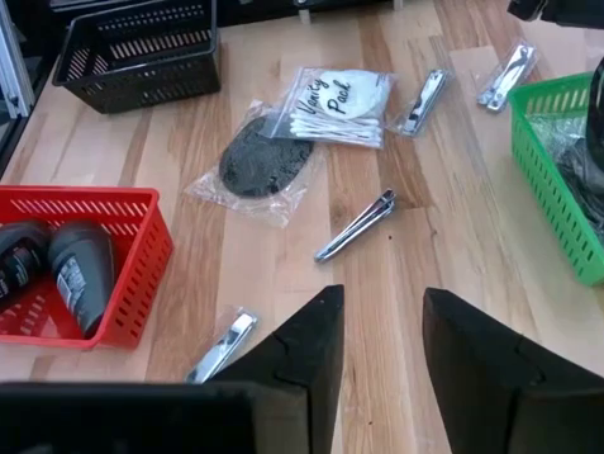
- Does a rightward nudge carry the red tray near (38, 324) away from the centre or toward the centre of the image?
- Toward the centre.
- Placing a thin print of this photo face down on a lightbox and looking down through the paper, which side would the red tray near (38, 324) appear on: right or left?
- Right.
